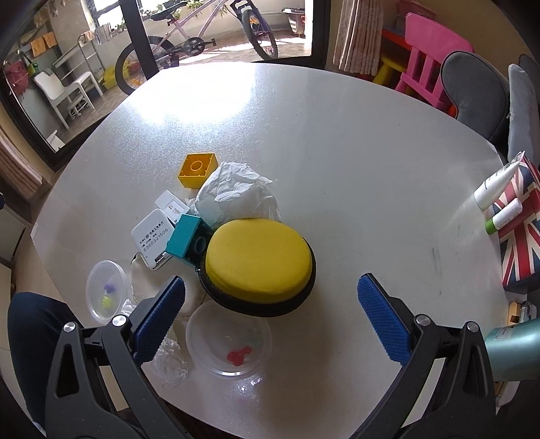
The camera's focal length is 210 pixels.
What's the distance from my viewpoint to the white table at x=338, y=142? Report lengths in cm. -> 22.6 centimeters or so.
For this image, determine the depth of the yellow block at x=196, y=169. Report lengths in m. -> The depth is 0.190 meters.
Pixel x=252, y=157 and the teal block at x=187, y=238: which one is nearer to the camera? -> The teal block at x=187, y=238 sits closer.
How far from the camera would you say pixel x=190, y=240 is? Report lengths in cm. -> That's 13.1 centimeters.
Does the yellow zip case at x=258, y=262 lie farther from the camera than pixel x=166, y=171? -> No
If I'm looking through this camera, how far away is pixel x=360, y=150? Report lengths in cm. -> That's 21.9 centimeters.
